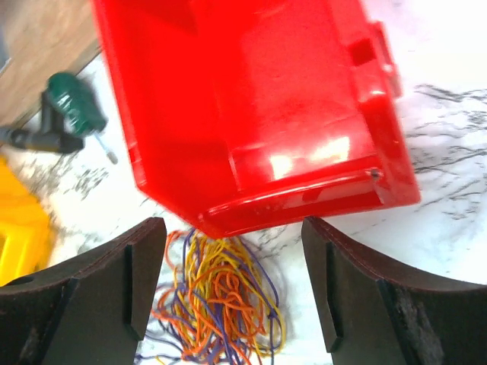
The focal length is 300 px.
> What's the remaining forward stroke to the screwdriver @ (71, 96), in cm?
Around 14.7 centimeters.
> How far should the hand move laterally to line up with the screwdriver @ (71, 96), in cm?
Left 14.6 centimeters.
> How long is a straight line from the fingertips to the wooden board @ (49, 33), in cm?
Around 28.8 centimeters.
